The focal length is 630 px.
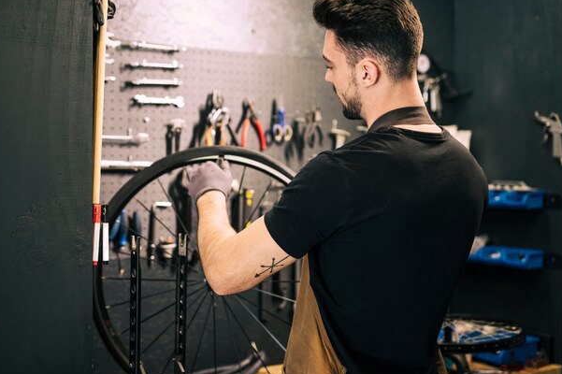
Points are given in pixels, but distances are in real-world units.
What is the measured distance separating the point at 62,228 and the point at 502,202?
9.85 ft

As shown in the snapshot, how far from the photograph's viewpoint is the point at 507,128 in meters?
4.18

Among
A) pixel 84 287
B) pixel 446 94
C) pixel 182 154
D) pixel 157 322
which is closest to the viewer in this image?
pixel 84 287

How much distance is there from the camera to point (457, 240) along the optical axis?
5.04 ft

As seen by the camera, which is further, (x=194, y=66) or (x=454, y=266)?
(x=194, y=66)

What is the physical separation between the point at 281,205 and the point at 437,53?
11.1ft

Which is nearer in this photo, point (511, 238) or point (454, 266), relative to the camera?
point (454, 266)

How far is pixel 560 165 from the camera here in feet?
12.5

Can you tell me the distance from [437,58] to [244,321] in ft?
7.52

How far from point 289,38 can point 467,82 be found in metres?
1.40

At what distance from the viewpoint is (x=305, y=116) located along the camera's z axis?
12.9 ft

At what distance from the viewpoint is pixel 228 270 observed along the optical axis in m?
1.58

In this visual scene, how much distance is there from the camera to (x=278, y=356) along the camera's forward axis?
3842 millimetres

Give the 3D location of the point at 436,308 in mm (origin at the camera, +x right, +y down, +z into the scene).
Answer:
(380, 297, 1554)

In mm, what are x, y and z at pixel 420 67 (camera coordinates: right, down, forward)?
(960, -821, 4364)

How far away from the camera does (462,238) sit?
1549mm

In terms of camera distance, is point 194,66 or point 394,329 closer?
point 394,329

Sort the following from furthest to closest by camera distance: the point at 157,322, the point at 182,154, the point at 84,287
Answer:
the point at 157,322
the point at 182,154
the point at 84,287

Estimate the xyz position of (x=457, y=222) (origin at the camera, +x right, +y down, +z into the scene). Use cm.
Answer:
(42, 8, 152)

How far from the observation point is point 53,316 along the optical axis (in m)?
1.44

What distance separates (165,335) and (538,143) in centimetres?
255

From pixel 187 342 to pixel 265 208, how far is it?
89 centimetres

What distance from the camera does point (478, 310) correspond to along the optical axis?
14.3ft
